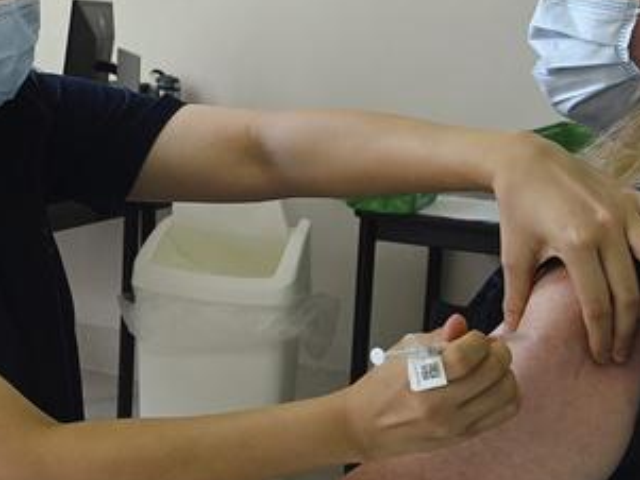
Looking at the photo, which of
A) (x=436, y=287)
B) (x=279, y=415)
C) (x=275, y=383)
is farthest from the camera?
(x=436, y=287)

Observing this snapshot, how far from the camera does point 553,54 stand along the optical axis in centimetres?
121

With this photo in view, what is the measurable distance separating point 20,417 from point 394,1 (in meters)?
2.52

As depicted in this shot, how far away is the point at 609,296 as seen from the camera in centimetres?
81

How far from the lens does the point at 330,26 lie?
10.5ft

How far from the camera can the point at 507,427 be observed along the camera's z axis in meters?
0.85

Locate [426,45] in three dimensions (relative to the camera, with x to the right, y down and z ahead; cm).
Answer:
(30, -55, 314)

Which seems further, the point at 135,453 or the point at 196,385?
the point at 196,385

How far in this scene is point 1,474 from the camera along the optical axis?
0.79 m

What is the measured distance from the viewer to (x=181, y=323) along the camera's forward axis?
2652mm

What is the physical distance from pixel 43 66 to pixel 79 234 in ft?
1.93

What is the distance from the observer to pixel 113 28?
3.29 m

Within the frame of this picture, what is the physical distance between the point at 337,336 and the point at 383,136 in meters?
2.22

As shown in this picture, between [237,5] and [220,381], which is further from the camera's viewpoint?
[237,5]

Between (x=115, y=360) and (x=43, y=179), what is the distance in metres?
2.46

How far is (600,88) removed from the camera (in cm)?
117

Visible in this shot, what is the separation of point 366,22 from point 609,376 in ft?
8.10

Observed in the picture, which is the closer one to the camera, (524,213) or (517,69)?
(524,213)

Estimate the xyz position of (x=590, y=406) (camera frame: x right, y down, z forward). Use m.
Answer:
(0.19, 0.12, 0.82)

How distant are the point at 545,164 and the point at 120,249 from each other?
2758mm

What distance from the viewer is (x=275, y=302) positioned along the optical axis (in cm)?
260

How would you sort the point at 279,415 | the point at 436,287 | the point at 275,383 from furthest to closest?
1. the point at 436,287
2. the point at 275,383
3. the point at 279,415

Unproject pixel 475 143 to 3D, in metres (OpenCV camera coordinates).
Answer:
(0.14, -0.09, 1.03)
